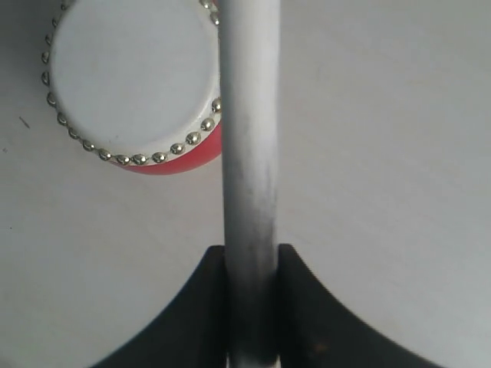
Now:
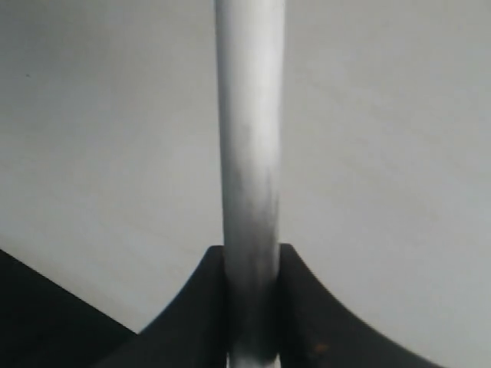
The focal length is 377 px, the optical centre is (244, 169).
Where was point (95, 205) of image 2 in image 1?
[46, 318]
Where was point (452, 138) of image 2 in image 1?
hidden
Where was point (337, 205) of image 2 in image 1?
hidden
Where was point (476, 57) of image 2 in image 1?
[288, 236]
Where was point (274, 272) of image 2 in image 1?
on the gripper
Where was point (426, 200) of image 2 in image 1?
hidden
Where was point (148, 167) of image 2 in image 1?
[87, 293]
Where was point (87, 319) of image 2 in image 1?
out of view
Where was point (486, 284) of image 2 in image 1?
out of view
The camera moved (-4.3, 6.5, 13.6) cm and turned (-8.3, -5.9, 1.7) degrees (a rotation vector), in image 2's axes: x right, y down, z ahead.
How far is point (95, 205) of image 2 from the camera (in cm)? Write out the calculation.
In image 1: (46, 318)
Lens distortion: small
With the camera's turn undone = (46, 318) rotated by (8.3, 5.9, -1.7) degrees = (104, 257)
Parallax in y = 257 - 205 = 52 px
Pixels from centre = 257 - 169 = 88 px
Depth = (focal length * move down - pixels from centre * move ahead) / parallax = (377 * 6.5 - 88 * 13.6) / 52 = (2450.5 - 1196.8) / 52 = 1253.7 / 52 = 24.1 cm
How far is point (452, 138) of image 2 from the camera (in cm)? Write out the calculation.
In image 1: hidden, so can't triangulate
Depth ≈ 19.9 cm
